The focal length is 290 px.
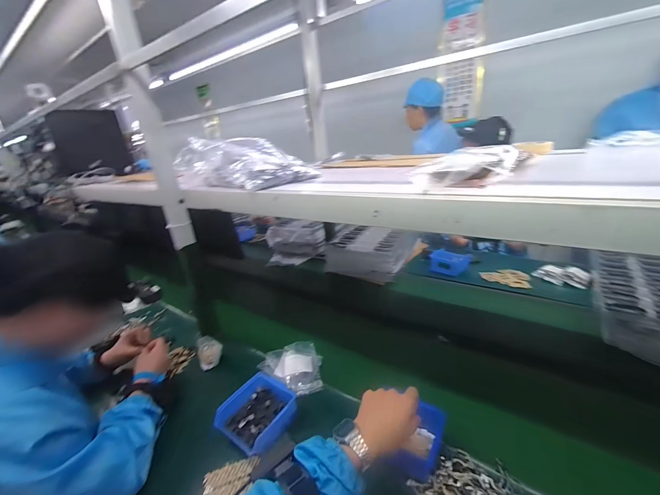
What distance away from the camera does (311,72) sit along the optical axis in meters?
1.125

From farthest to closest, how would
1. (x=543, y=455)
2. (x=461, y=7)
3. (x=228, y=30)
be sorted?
(x=461, y=7) > (x=228, y=30) > (x=543, y=455)

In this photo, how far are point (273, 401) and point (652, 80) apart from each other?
8.935 feet

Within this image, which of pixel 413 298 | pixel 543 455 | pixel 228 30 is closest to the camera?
pixel 543 455

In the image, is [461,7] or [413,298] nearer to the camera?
[413,298]

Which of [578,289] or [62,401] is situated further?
[578,289]

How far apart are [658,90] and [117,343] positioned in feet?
8.168

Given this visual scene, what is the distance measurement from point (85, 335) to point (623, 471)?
4.264 ft

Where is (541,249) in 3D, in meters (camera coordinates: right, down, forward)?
(1.101, 0.009, 1.514)

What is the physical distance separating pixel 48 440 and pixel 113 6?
2.800 ft

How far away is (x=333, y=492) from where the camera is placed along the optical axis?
13.77 inches

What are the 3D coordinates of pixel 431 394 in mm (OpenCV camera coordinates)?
(380, 550, 1093)

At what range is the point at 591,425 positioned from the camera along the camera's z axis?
793 mm

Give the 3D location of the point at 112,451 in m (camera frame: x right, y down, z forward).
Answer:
(-0.383, 0.359, 0.513)

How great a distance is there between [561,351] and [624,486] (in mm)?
325

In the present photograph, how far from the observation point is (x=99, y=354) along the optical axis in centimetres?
77.5

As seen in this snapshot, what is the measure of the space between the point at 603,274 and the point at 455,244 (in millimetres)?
635

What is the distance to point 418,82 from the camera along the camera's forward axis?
157.9cm

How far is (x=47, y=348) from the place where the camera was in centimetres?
55.6

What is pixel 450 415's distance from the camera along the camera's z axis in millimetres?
1046

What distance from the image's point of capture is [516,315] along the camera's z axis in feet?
3.286

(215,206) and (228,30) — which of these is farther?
(228,30)

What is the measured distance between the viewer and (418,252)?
132.8cm
